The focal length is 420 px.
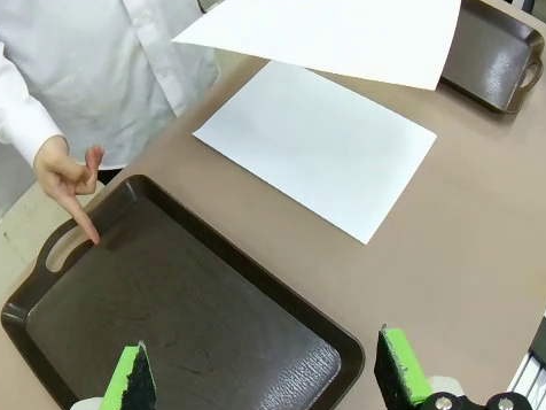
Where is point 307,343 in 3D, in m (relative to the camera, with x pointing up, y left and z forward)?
(-0.156, -0.041, 0.449)

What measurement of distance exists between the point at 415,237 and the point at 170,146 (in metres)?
0.37

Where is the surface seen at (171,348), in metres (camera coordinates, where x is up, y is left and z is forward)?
(-0.166, 0.116, 0.451)

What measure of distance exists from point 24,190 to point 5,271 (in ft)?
1.30

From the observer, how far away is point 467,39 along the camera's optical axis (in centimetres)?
68.0

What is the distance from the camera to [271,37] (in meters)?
0.44

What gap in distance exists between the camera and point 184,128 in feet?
2.01

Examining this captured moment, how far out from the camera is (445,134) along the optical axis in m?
0.58

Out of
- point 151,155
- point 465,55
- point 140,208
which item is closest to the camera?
point 140,208

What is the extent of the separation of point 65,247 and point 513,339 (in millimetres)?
596

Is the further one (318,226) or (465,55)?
(465,55)

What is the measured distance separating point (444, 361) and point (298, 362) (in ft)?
0.56

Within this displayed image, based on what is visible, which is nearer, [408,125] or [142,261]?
[142,261]

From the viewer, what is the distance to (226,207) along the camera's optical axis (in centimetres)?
54.4

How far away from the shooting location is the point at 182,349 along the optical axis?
45.1cm

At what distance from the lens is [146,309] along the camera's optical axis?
47.5 cm

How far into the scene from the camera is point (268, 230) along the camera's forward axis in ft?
1.72

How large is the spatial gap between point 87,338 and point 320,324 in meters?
0.28

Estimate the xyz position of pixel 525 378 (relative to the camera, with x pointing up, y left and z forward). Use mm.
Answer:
(-268, -406, 531)

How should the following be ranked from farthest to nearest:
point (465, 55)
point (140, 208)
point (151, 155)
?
1. point (465, 55)
2. point (151, 155)
3. point (140, 208)

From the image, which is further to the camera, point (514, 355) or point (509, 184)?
point (509, 184)

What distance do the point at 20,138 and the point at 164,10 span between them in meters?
0.29

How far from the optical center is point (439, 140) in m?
0.58
